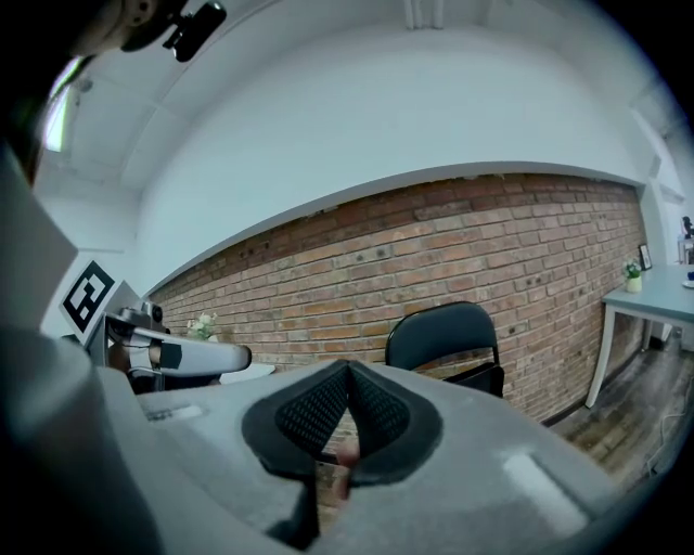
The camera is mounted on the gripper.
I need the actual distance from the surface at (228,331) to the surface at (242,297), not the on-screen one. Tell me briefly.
Around 272 mm.
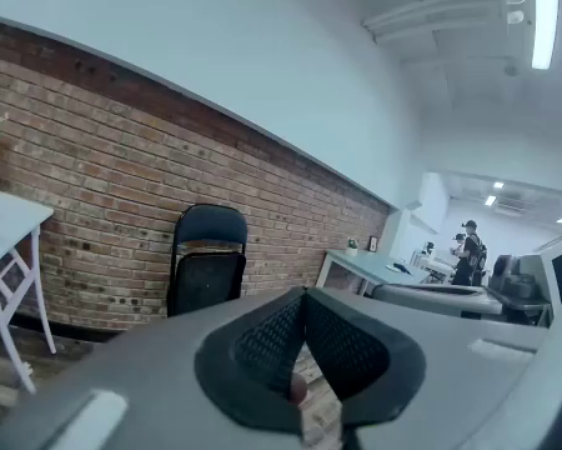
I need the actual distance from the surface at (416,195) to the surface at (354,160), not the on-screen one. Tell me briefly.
Around 1567 mm.
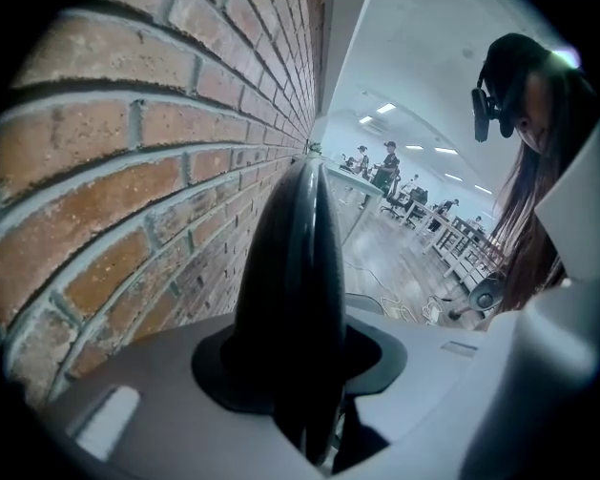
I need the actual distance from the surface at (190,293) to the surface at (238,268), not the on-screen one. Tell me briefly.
Around 336 mm.
